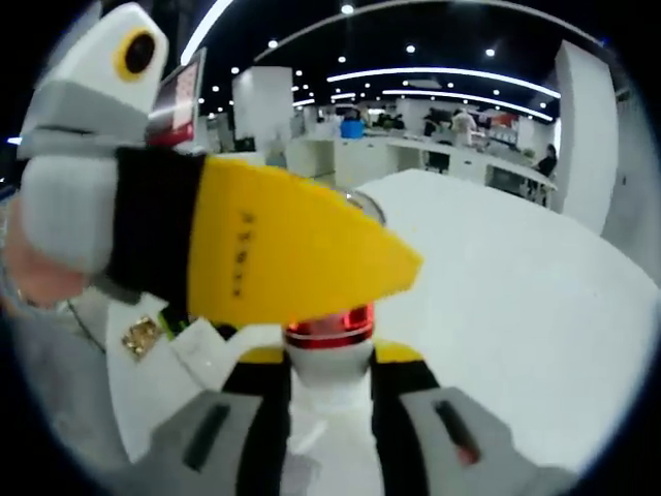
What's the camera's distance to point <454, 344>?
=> Around 0.18 m.
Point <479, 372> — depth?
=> Around 0.15 m.
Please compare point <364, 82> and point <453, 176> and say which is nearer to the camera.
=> Point <453, 176>.
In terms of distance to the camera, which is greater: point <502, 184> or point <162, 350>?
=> Point <502, 184>.
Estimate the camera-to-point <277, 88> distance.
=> Around 3.46 m.
